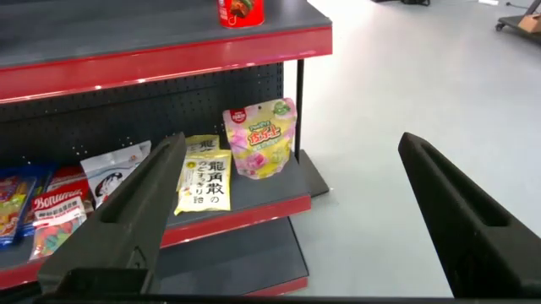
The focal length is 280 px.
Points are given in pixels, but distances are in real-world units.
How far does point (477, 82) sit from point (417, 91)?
1.794ft

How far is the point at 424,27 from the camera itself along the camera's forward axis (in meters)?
2.869

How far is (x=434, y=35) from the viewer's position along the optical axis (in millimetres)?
2736

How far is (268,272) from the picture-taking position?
1004 millimetres

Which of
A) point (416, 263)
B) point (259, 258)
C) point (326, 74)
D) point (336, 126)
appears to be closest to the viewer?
point (259, 258)

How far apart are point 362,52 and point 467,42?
3.590 feet

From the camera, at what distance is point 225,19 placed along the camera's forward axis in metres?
0.393

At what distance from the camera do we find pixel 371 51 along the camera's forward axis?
8.183 ft

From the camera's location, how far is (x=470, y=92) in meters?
2.098

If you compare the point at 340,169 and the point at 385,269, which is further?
the point at 340,169

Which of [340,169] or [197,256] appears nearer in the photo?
[197,256]

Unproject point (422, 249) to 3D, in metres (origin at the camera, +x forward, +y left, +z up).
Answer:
(1.247, -0.694, -0.443)

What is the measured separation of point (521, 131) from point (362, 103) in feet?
3.342

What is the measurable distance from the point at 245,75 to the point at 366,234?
93.8 cm

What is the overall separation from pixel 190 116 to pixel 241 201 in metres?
0.314

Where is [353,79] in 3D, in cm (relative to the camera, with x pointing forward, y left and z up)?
(220.1, -67.6, 57.0)

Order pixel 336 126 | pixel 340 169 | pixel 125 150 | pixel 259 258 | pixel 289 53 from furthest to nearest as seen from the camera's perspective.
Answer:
pixel 336 126, pixel 340 169, pixel 259 258, pixel 125 150, pixel 289 53

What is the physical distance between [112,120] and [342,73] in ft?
6.228

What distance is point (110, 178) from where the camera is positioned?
0.699 meters

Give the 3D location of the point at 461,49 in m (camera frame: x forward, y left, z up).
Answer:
(2.555, -1.785, 0.948)

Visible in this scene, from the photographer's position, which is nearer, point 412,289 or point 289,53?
point 289,53

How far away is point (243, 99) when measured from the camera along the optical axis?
0.851 meters

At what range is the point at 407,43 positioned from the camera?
8.564ft
